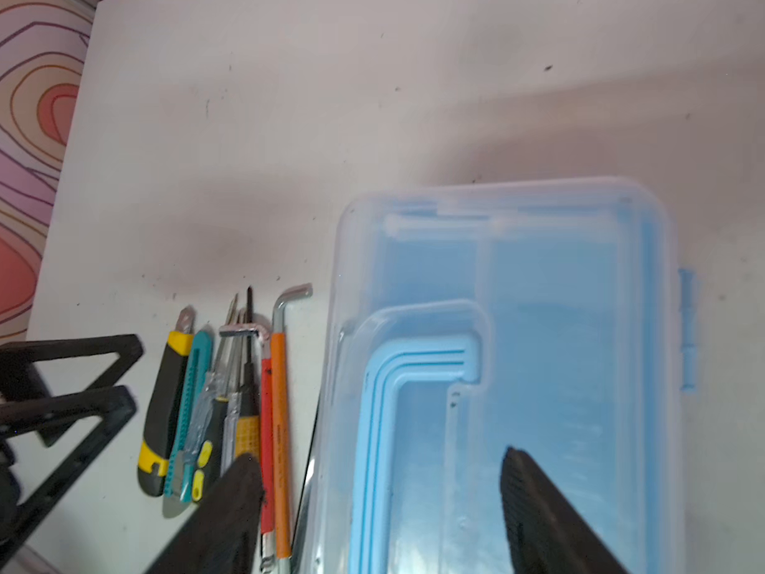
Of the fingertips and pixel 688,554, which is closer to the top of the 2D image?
The fingertips
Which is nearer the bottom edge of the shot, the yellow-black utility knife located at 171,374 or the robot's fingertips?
The robot's fingertips
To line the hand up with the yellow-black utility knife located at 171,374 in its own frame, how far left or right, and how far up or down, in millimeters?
196 millimeters to the left and 212 millimeters down
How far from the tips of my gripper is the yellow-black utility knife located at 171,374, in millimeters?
About 384 millimeters
